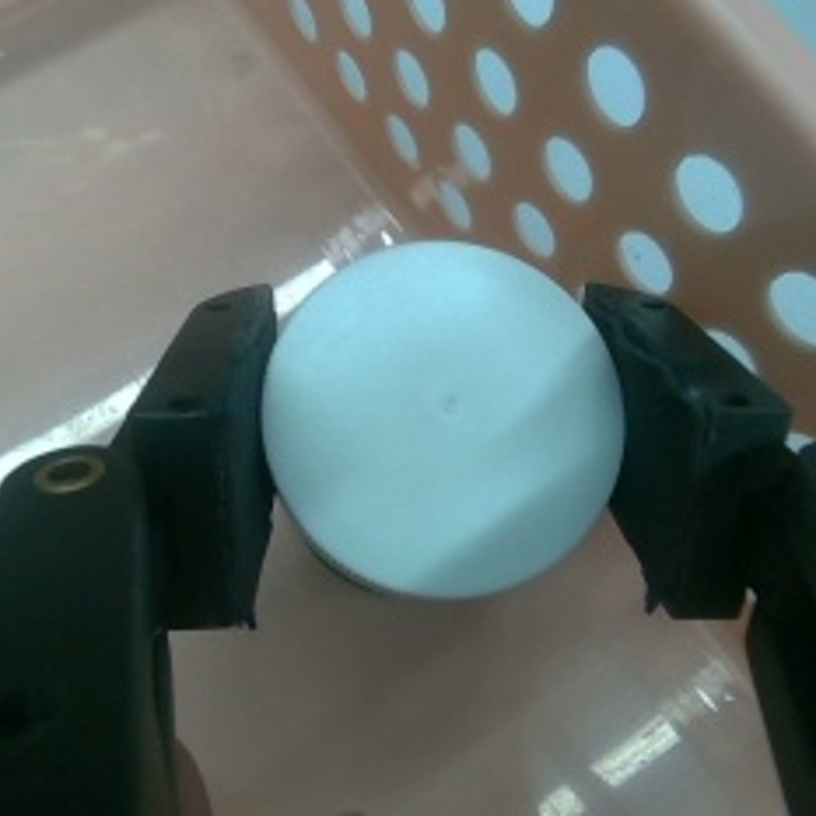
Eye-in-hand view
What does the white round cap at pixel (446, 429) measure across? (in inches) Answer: 1.6 inches.
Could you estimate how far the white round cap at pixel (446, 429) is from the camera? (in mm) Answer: 84 millimetres.
